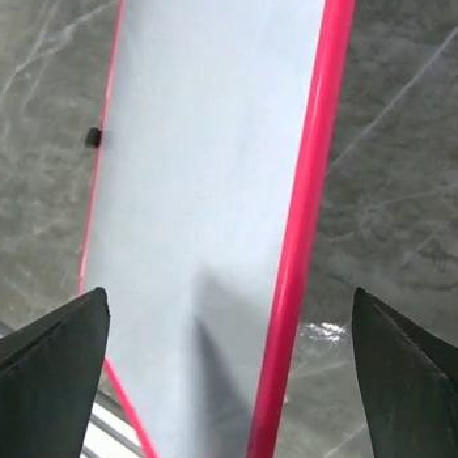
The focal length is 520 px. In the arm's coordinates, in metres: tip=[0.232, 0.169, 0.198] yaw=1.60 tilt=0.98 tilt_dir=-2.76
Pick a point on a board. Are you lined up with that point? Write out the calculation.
Board: pixel (233, 26)
Where the gripper would land, going straight down: (227, 303)
Offset right in the picture ~ -0.008 m
Offset up in the picture ~ 0.089 m
Picture right, in the arm's axes = (cos(yaw), sin(yaw)) = (cos(1.60), sin(1.60)) = (-0.029, 1.000)
Picture up, in the arm's axes = (-sin(yaw), cos(yaw)) = (-1.000, -0.029)
Move = offset right * picture right + offset up * picture up = -0.008 * (-0.029, 1.000) + 0.089 * (-1.000, -0.029) = (-0.089, -0.011) m
Goal = tip + move = (0.232, 0.169) + (-0.089, -0.011) = (0.143, 0.158) m
Length of the move = sqrt((-0.089)**2 + (-0.011)**2) = 0.090 m
Lined up (within 0.02 m)? 0.090 >= 0.02, so no
